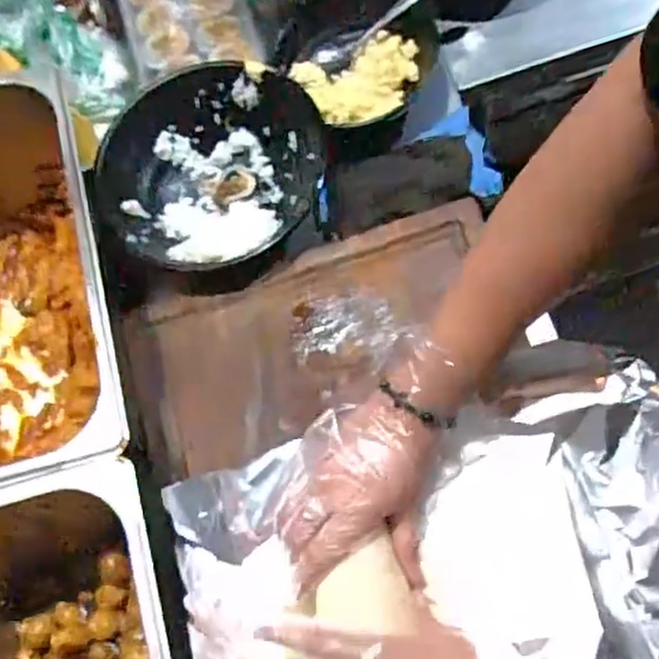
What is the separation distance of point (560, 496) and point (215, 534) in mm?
245

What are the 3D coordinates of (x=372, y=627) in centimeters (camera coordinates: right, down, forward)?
(3.0, 20.8, 47.4)

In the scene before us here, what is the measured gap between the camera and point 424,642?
15.34 inches

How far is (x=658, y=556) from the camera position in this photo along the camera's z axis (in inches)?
17.49

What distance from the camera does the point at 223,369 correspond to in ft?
1.840

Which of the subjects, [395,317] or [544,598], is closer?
[544,598]

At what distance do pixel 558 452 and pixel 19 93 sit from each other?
1.635 feet

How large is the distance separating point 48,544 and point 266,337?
230 mm

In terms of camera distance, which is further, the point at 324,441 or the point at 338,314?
the point at 338,314

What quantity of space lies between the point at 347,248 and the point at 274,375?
0.122m

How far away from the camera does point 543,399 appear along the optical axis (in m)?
0.497

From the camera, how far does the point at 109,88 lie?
75.0 cm

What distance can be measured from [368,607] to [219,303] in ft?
0.885

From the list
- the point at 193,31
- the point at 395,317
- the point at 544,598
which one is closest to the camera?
the point at 544,598

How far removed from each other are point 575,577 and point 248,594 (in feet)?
0.743

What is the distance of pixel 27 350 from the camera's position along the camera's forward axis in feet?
2.137

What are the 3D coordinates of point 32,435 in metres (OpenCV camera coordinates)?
(-0.250, 0.092, 0.605)

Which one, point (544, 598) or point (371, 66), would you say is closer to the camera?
point (544, 598)

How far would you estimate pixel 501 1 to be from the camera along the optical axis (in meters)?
0.704

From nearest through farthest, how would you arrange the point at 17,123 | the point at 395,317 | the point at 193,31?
the point at 395,317
the point at 17,123
the point at 193,31

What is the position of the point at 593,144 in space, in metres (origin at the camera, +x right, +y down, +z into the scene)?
(0.146, -0.100, 0.409)

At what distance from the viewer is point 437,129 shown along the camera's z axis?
0.645 m

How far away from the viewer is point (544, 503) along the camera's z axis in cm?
48.3
